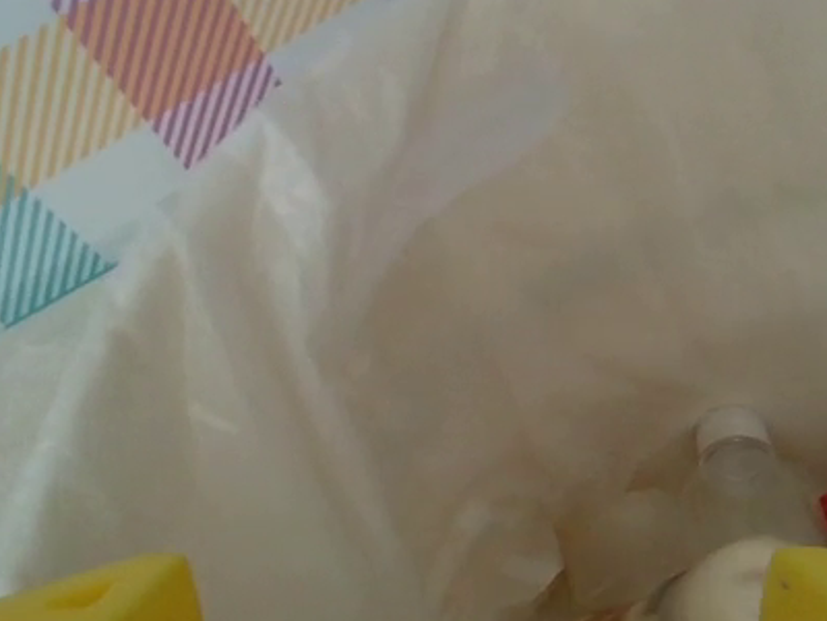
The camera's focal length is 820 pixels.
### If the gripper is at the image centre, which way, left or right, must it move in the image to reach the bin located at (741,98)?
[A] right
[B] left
A

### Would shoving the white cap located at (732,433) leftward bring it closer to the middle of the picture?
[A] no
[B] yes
B

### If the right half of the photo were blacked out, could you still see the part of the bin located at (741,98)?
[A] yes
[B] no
B

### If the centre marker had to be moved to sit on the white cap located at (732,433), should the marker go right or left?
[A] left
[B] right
B

